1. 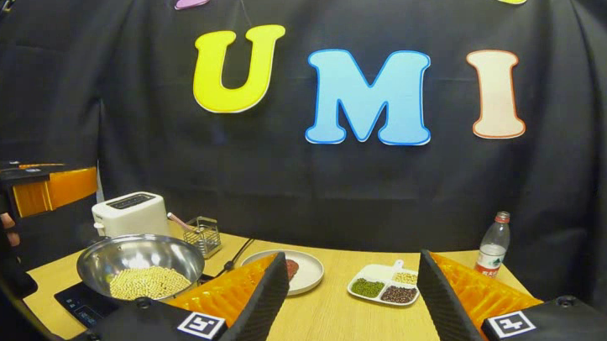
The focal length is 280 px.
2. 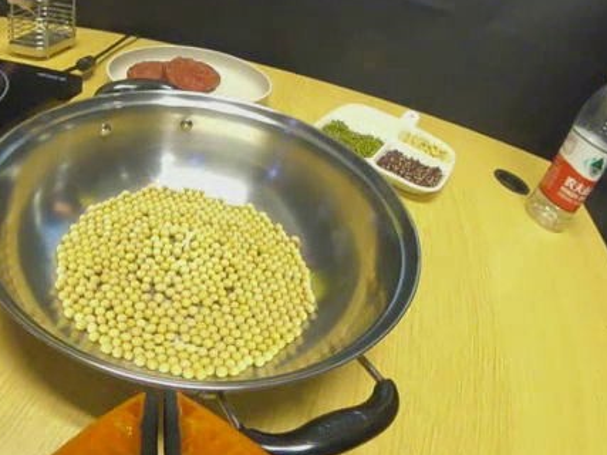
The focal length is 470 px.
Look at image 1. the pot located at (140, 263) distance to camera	0.50 meters
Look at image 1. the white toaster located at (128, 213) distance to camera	0.57 meters
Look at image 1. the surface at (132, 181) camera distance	0.92 meters
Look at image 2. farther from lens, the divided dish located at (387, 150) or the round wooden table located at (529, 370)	the divided dish
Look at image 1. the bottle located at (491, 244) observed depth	0.45 meters
